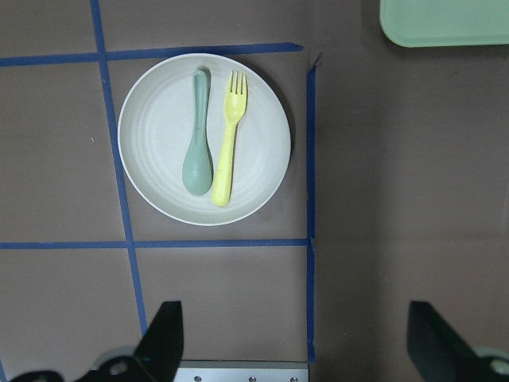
Question: Please work out how wide the plate seen at (156, 119) is. Give it in centimeters.
Answer: Approx. 20.1 cm

